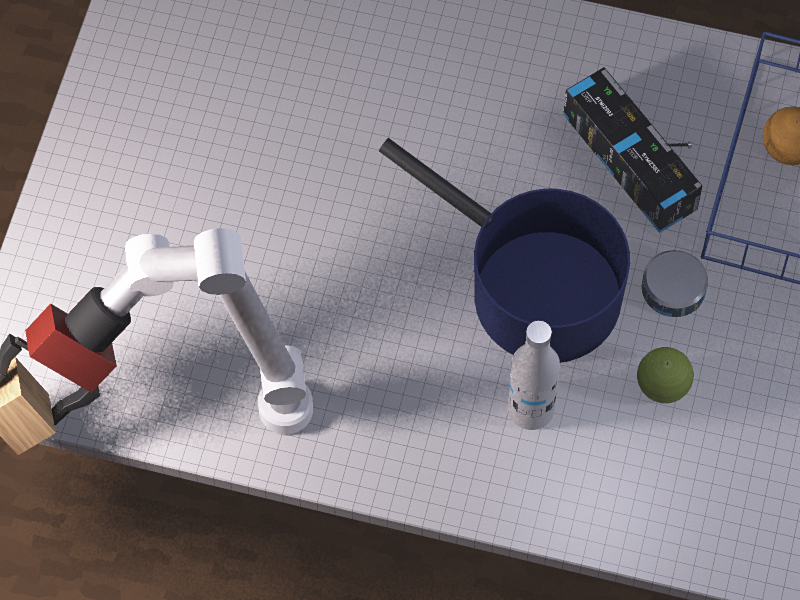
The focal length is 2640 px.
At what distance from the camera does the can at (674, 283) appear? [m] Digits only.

3.45

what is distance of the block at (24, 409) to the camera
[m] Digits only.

3.23

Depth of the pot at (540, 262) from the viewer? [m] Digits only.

3.50

